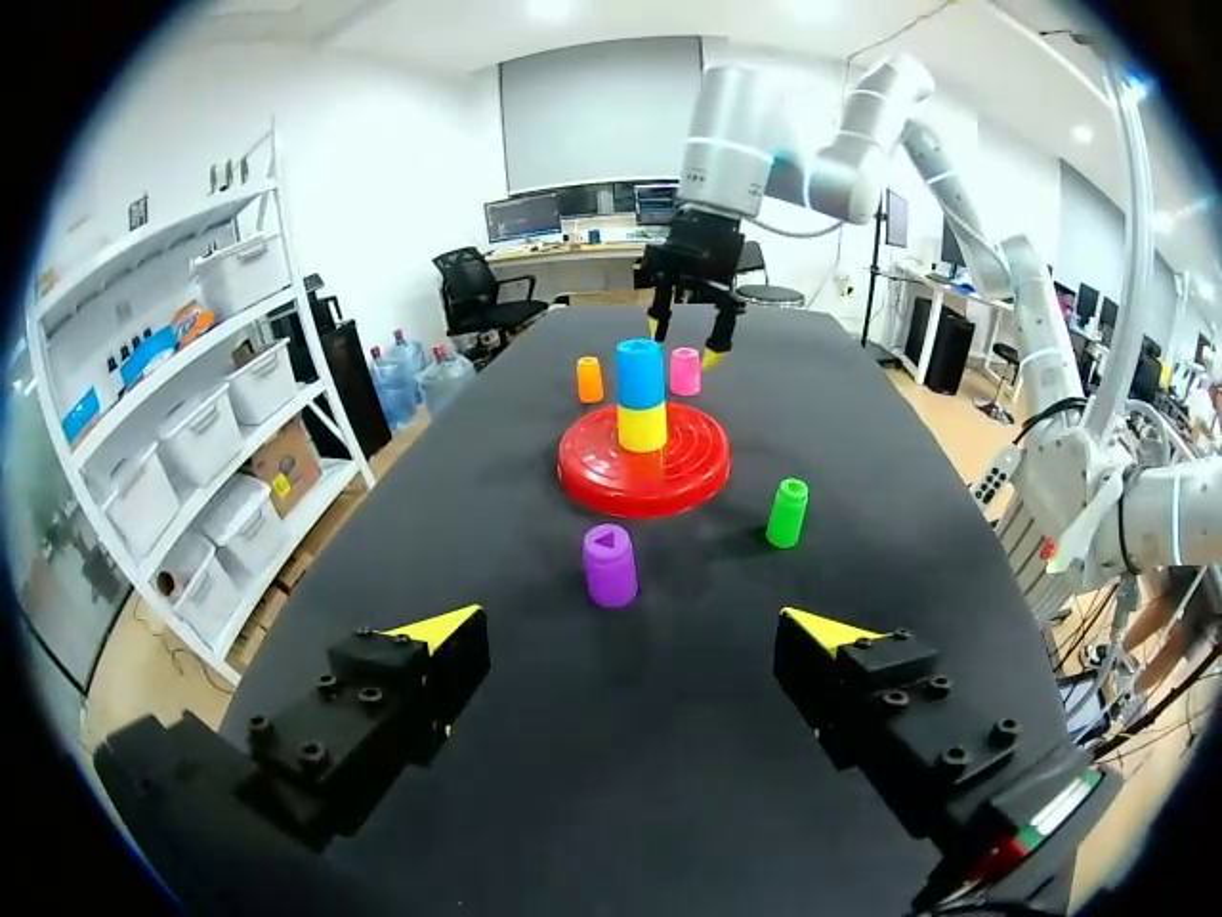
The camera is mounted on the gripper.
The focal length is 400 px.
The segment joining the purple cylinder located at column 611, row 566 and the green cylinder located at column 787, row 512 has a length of 5 inches.
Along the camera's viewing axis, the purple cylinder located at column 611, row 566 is 10 inches out.
